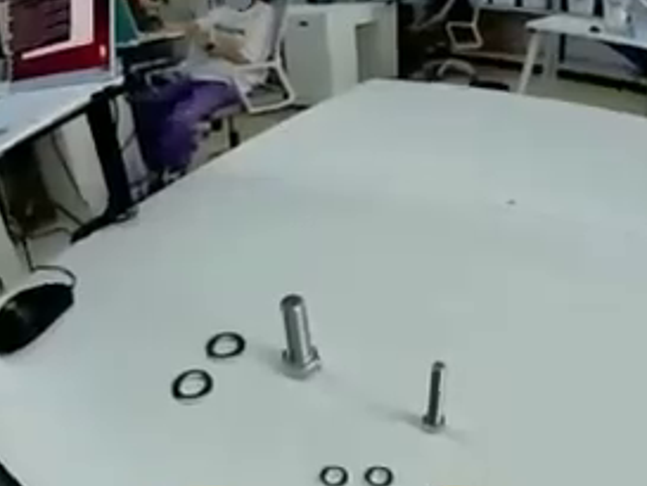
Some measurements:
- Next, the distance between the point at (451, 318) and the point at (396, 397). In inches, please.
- About 4.1in.
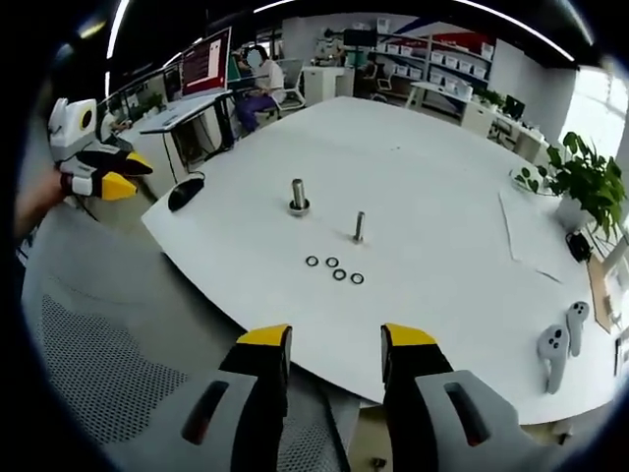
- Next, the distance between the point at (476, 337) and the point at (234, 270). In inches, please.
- About 14.8in.
